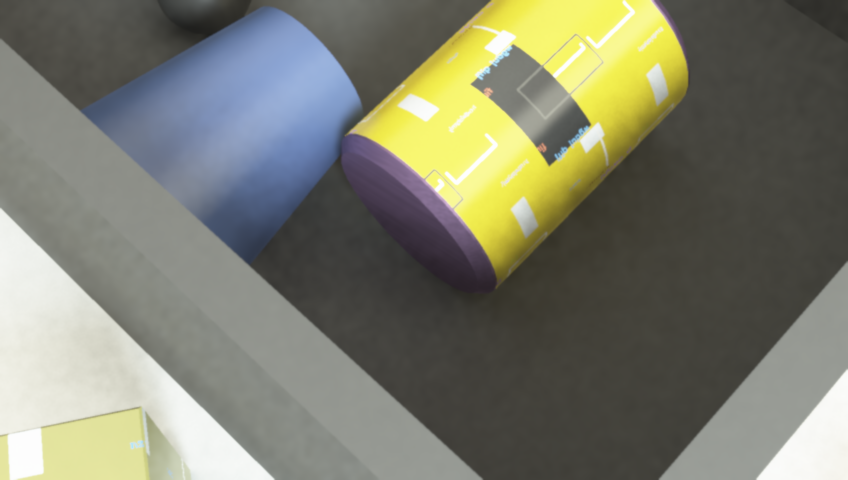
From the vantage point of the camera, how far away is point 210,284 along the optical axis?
0.243m

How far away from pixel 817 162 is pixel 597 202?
0.290ft

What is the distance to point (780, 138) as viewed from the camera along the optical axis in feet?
1.476

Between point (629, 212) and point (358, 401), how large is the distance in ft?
0.753

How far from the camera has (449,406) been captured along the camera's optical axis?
0.404 meters

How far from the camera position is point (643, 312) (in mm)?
418

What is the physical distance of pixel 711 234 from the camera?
17.00 inches

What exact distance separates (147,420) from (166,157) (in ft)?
0.271

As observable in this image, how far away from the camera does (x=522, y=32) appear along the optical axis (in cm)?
38.0

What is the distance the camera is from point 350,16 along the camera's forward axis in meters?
0.479

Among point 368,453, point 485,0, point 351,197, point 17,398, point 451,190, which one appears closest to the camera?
point 368,453

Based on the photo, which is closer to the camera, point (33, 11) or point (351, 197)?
point (351, 197)

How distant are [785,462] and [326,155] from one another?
19.2cm

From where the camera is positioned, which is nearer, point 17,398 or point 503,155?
point 503,155

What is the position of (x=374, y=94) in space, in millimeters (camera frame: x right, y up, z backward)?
(-20, 59, -462)

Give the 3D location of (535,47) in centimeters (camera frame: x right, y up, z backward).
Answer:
(3.7, 6.3, -37.6)

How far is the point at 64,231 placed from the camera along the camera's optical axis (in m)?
0.331
